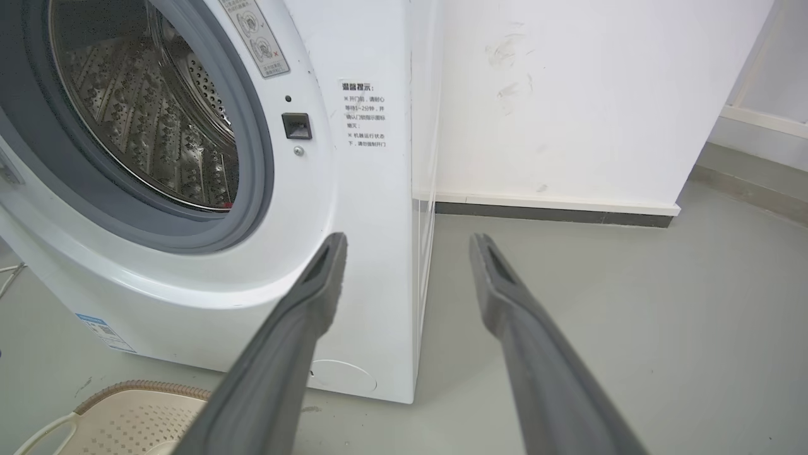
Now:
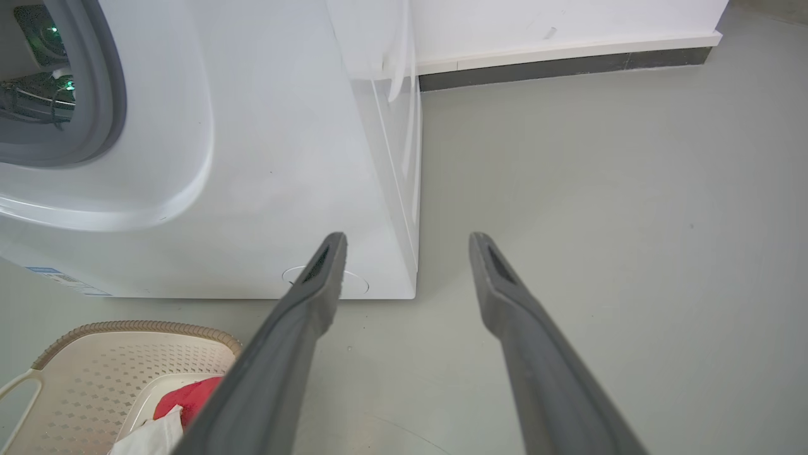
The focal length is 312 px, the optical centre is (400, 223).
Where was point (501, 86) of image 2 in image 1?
[501, 221]
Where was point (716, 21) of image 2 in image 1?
[676, 197]
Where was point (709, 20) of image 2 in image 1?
[670, 195]
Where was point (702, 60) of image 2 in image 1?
[665, 225]
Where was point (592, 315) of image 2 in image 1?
hidden
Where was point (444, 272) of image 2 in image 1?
[439, 381]
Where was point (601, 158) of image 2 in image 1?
[580, 297]
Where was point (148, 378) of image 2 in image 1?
[155, 441]
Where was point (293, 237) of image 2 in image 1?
[332, 335]
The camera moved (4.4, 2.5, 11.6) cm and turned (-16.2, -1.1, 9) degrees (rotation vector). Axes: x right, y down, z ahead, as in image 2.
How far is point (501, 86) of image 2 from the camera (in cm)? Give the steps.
Match in image 1: (501, 221)
Lens distortion: small
With the camera's turn undone = (501, 221) rotated by (16.2, 1.1, -9) degrees = (504, 113)
Shift in y = 113 - 86 = 27 px
Pixels from centre = 113 - 223 = -110 px
Depth = (focal length × move down - pixels from centre × move ahead) / shift = (312 × 2.5 - (-110) × 11.6) / 27 = (780 - (-1276)) / 27 = 2056 / 27 = 76.1 cm
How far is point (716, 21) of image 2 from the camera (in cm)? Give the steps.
Match in image 1: (676, 197)
Lens distortion: too large to triangulate
Depth ≈ 61.2 cm
